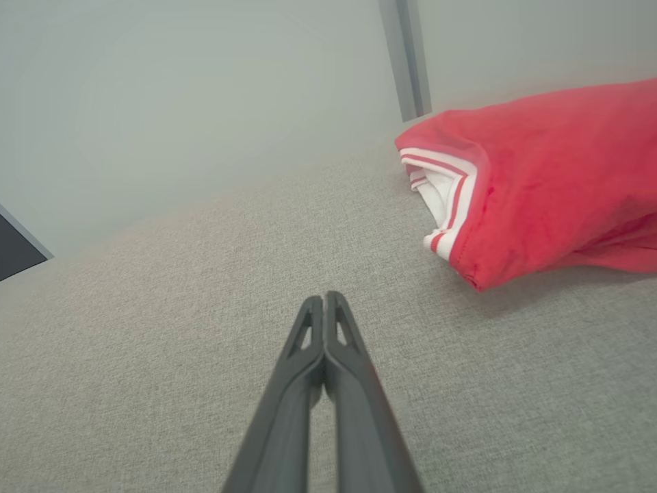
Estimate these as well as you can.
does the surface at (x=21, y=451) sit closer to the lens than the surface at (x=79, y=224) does Yes
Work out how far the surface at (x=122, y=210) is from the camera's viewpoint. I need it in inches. About 30.8 in
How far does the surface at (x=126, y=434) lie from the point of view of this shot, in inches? About 7.8 in
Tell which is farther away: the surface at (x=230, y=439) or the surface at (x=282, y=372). The surface at (x=230, y=439)
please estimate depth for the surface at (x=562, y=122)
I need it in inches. About 7.9 in
